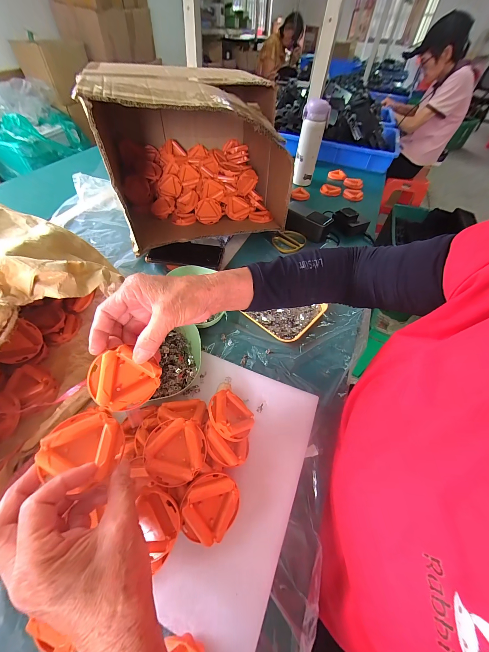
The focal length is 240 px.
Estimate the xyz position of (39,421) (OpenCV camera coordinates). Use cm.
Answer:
(-29.1, 13.6, 34.6)

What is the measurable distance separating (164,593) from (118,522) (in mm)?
126

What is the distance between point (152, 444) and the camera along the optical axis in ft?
0.829

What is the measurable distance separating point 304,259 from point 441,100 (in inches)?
89.09

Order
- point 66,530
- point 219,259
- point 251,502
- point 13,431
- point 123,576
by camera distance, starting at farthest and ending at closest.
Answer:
point 219,259 > point 13,431 > point 251,502 > point 66,530 > point 123,576

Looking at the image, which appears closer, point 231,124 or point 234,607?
point 234,607

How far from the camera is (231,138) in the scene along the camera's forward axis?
0.763 m

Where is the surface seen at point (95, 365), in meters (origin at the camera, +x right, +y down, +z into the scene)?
(-0.139, 0.036, 0.226)

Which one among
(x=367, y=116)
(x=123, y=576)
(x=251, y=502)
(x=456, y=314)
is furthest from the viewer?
(x=367, y=116)

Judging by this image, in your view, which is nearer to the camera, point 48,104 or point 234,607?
point 234,607

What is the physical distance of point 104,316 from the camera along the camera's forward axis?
8.97 inches

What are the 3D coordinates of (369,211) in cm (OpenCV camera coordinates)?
(54.6, -50.0, 105.9)

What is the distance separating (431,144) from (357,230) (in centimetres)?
184.3

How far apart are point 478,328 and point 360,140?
107.7 centimetres

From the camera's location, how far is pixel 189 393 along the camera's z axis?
1.141 ft

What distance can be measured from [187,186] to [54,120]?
6.828 ft

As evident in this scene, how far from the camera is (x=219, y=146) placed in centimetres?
79.8

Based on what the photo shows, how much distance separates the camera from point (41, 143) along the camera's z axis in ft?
5.323

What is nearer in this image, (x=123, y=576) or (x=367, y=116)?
(x=123, y=576)

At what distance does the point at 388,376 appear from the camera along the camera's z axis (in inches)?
10.99

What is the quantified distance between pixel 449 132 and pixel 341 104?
123.3 cm

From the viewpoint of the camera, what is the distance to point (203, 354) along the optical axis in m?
0.394

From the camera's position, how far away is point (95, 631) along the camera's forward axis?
0.143 meters
